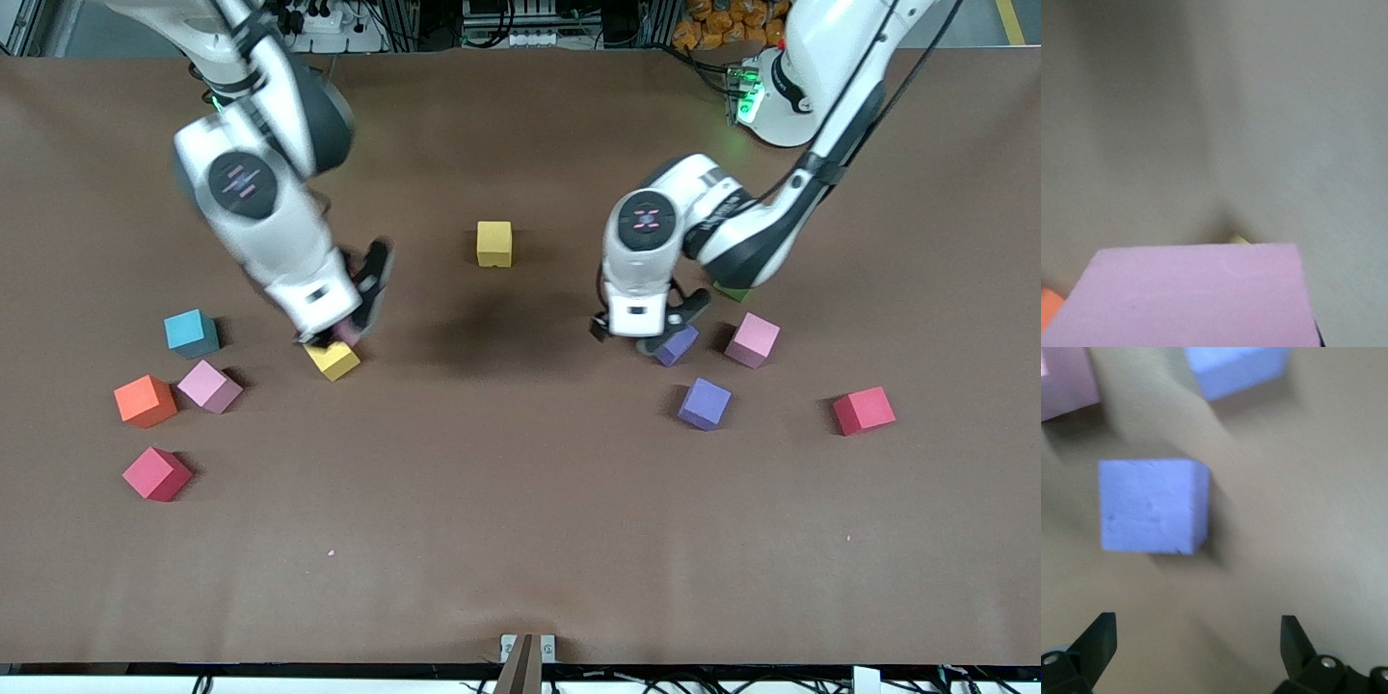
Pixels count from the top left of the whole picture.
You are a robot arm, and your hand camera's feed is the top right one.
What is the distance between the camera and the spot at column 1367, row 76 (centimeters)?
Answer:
It's 34 cm away.
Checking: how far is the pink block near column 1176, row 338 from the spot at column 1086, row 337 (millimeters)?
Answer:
Roughly 19 mm.
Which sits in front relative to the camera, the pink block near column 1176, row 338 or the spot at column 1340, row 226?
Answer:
The pink block near column 1176, row 338 is closest.
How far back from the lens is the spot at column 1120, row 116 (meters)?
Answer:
Somewhere near 0.36 m.
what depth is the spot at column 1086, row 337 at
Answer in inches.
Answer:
About 4 in.
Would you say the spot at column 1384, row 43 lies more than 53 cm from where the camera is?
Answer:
no
